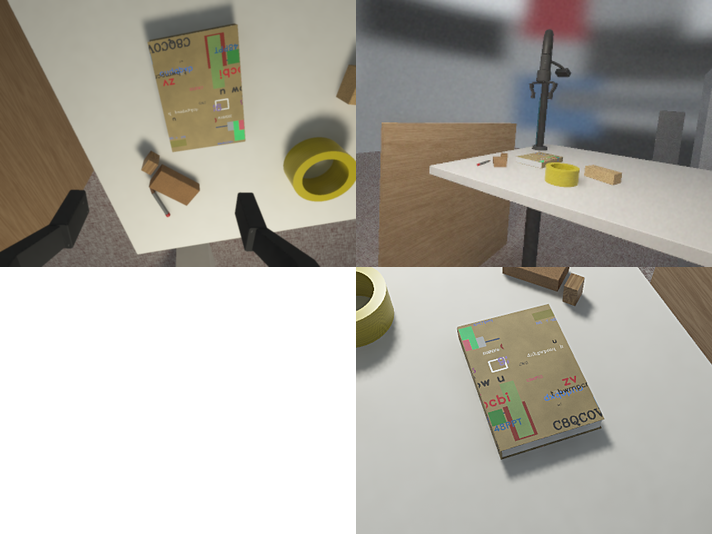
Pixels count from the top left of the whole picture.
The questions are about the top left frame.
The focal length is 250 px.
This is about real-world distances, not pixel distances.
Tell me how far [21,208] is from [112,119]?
1.345 ft

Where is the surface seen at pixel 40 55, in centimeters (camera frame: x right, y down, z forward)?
(-21.4, -12.1, 38.6)

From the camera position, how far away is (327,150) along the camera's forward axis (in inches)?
15.85

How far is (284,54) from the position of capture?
0.38 meters

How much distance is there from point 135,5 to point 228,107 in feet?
0.67

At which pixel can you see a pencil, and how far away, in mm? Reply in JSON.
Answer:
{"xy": [160, 203], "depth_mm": 508}

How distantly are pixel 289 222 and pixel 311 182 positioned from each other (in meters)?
0.12

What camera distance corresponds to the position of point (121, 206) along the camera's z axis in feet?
1.73

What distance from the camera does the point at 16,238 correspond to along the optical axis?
23.74 inches

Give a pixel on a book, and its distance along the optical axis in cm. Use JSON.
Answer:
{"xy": [200, 86], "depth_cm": 37.9}

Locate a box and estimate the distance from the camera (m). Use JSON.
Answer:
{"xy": [174, 185], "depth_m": 0.470}

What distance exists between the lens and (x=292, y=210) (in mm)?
522

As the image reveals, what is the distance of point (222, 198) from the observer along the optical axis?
51.1cm

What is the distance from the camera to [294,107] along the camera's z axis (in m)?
0.42

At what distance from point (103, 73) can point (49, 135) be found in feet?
1.71

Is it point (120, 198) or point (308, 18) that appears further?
point (120, 198)

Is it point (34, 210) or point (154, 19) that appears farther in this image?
point (34, 210)

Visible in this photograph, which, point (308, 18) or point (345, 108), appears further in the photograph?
point (345, 108)

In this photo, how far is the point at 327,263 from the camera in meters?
1.92

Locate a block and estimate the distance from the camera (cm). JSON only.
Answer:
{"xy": [150, 163], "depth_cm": 43.7}

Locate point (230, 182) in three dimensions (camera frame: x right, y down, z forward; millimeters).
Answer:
(105, 96, 491)
